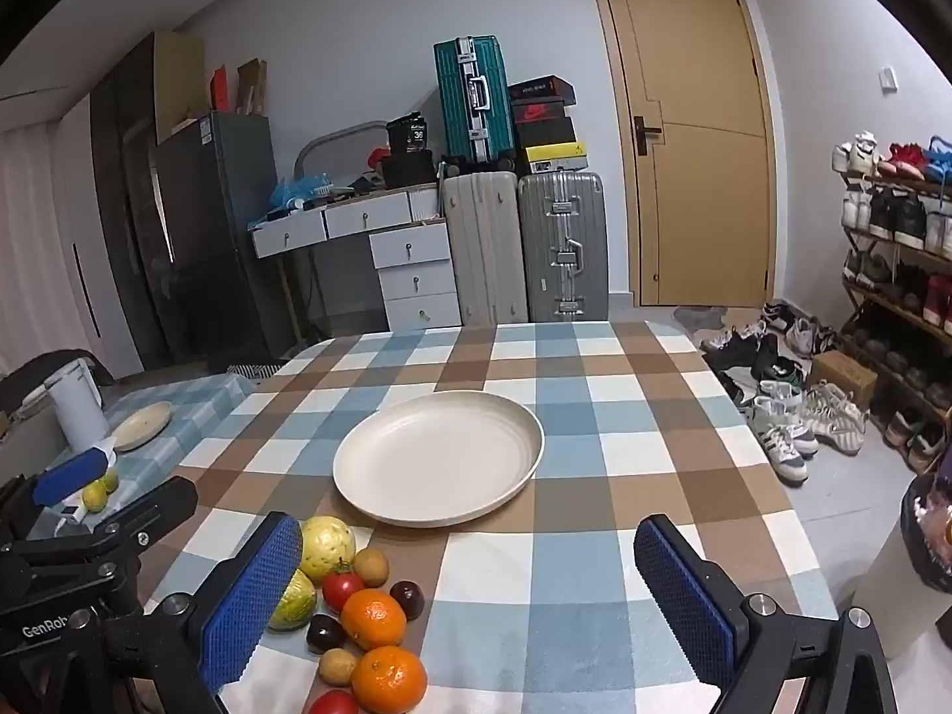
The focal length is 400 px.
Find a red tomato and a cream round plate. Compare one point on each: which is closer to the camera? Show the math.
Red tomato: at (334, 713), depth ≈ 15.7 cm
Cream round plate: at (440, 458), depth ≈ 37.8 cm
Compare the depths: 15.7 < 37.8
Answer: red tomato
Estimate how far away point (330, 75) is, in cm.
174.0
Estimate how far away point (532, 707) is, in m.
0.17
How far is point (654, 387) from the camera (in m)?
0.44
